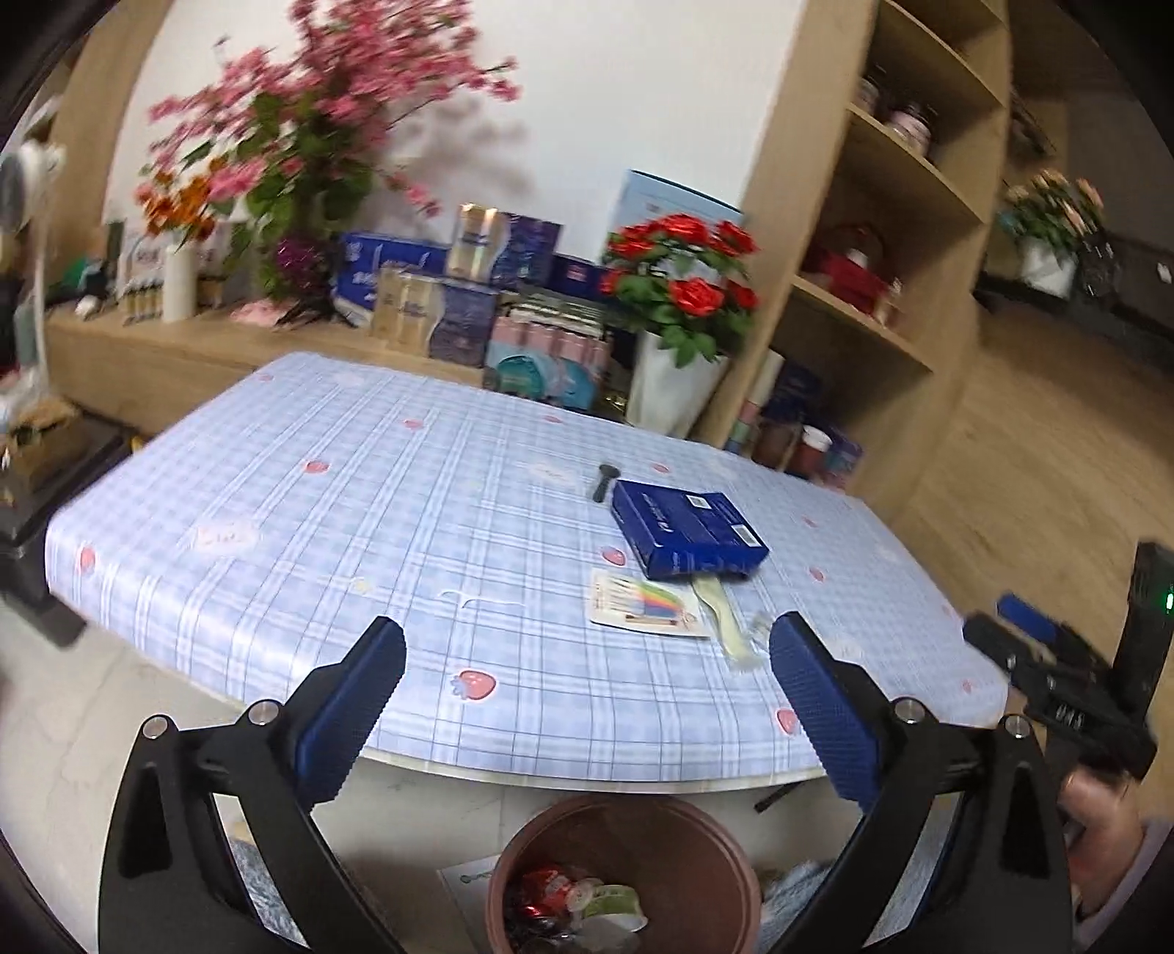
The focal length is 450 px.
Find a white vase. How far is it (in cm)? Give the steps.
Location: (666, 402)
Opposite edges: (634, 376), (707, 400)
Size in pixels = √((707 - 634)² + (400 - 376)²) = 77 px
Physical size ≈ 14.1 cm
Distance from the camera = focal length × physical size / size in pixels = 450 × 14.1 / 77 = 82.4 cm
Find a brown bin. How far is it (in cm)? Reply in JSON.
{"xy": [711, 866], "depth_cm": 34.4}
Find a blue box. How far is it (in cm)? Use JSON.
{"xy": [679, 531], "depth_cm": 44.4}
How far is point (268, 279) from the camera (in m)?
0.78
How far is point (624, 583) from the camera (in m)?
0.41
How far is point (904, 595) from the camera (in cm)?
56.6
